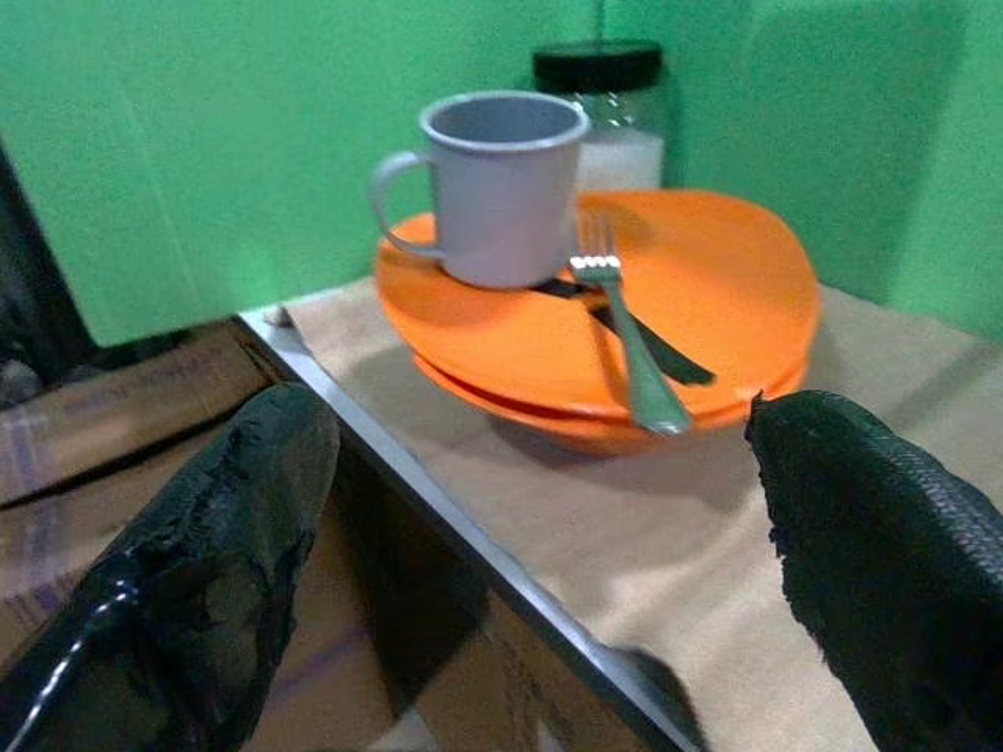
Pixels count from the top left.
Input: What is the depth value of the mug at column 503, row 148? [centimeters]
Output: It's 27.6 centimeters away.
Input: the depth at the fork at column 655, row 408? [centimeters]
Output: I'd estimate 22.0 centimeters.
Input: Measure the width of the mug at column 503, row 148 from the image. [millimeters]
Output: About 96 millimeters, judging by the image.
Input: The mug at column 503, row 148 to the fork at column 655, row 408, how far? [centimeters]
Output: Roughly 13.4 centimeters in a straight line.
